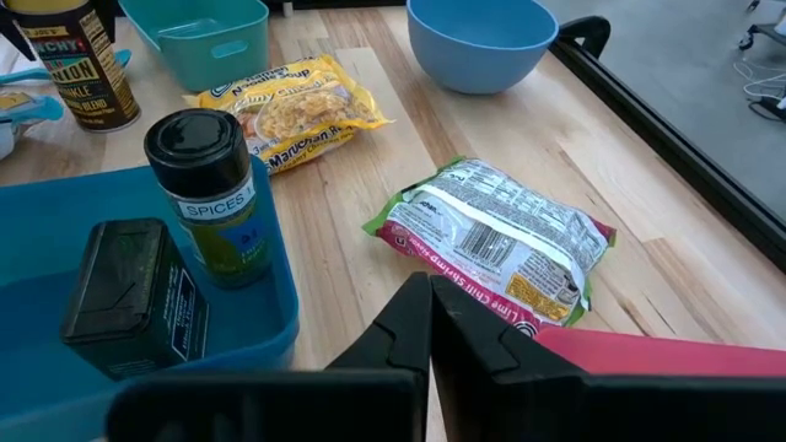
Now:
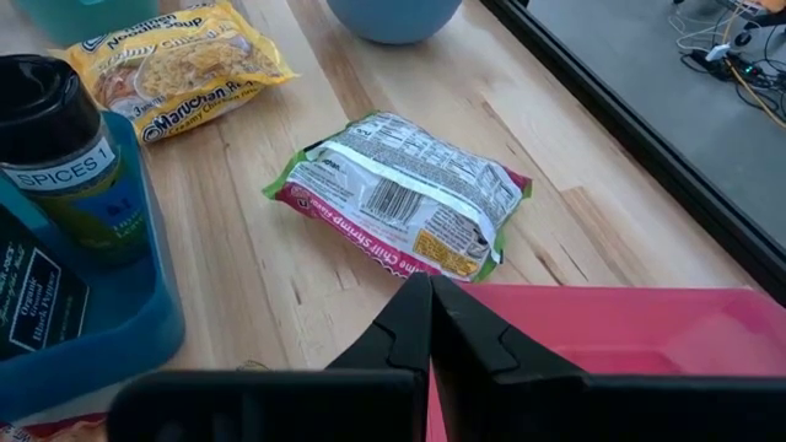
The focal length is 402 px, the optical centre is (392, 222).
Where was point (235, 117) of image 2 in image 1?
[331, 157]
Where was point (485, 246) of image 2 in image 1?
[575, 292]
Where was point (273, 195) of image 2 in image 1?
[373, 232]
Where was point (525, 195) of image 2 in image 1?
[609, 245]
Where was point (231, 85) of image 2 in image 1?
[333, 129]
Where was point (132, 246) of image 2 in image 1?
[249, 270]
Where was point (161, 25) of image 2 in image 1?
[276, 75]
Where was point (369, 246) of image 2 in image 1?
[462, 285]
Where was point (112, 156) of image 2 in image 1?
[253, 193]
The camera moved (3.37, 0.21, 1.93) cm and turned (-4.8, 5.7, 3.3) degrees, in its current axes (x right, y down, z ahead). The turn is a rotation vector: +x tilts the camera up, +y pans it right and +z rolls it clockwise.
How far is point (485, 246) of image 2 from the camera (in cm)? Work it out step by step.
Same point in image 1: (575, 292)
Lens distortion: small
With the camera's turn undone = (575, 292) rotated by (4.8, -5.7, -3.3) degrees = (530, 247)
Shift in x = 530 - 485 = 45 px
Pixels from centre = 530 - 392 = 138 px
Depth = (focal length * move right - pixels from centre * move ahead) / shift = (402 * 3.37 - 138 * 1.93) / 45 = (1354.74 - 266.34) / 45 = 1088.4 / 45 = 24.2 cm
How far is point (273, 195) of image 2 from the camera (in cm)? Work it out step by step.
Same point in image 1: (373, 232)
Lens distortion: small
With the camera's turn undone = (373, 232) rotated by (4.8, -5.7, -3.3) degrees = (332, 200)
Shift in x = 332 - 273 = 59 px
Pixels from centre = 332 - 392 = -60 px
Depth = (focal length * move right - pixels from centre * move ahead) / shift = (402 * 3.37 - (-60) * 1.93) / 59 = (1354.74 - (-115.8)) / 59 = 1470.54 / 59 = 24.9 cm
